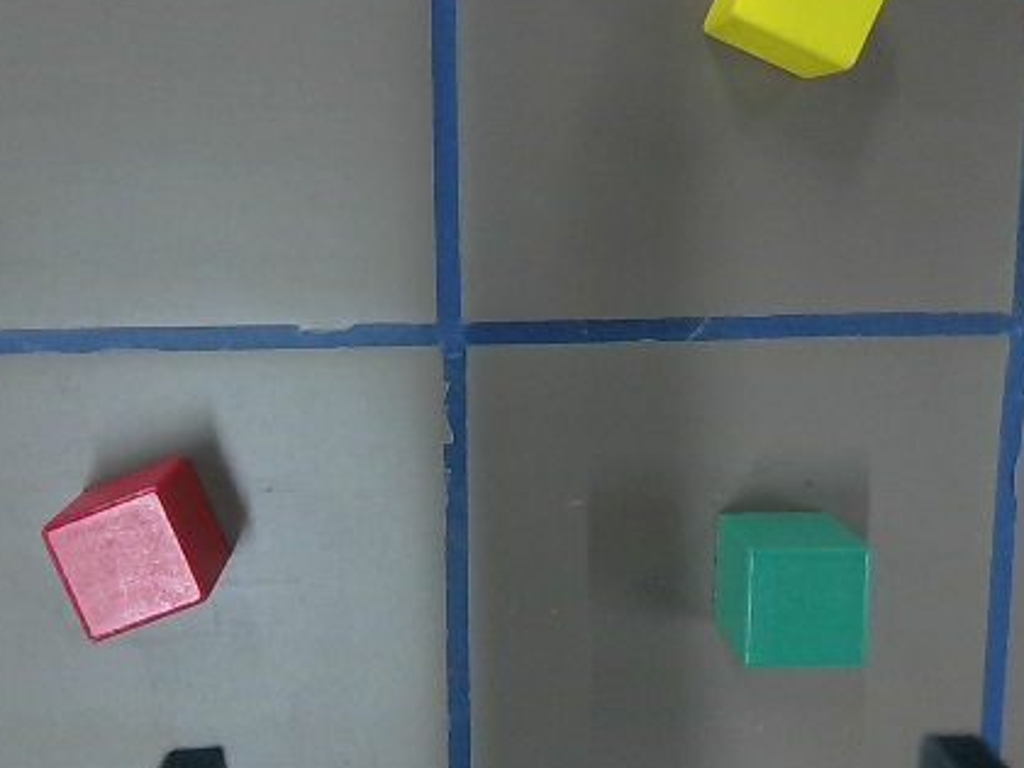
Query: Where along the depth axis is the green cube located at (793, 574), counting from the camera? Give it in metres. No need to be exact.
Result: 0.44 metres
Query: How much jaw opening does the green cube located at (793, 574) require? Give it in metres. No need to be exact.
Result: 0.06 metres
